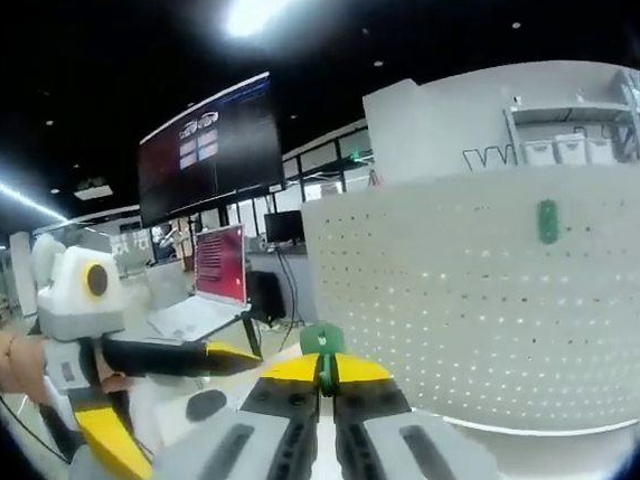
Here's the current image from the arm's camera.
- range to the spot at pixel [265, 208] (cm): 564.8
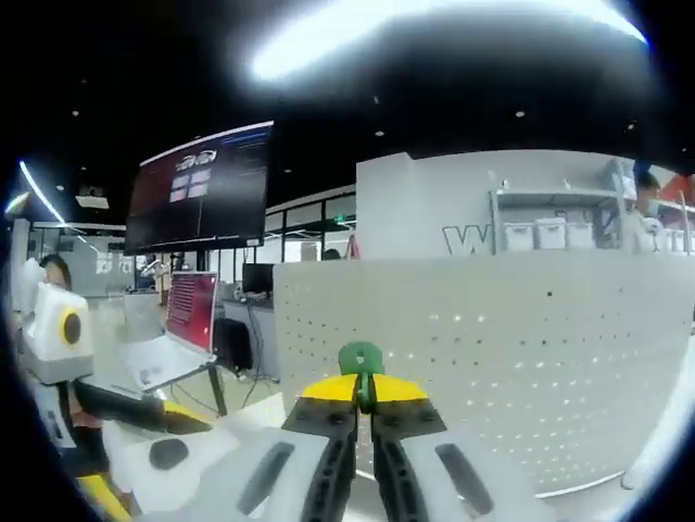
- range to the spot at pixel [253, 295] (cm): 269.1
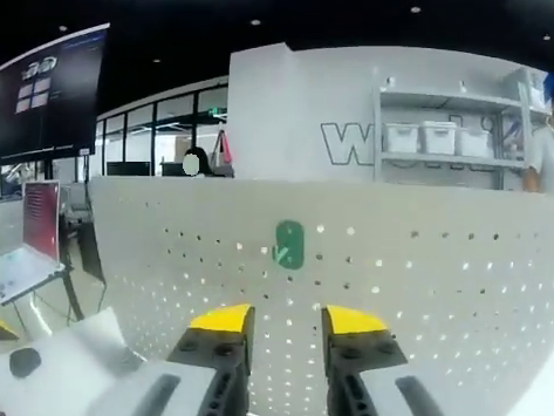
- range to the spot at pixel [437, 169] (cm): 210.3
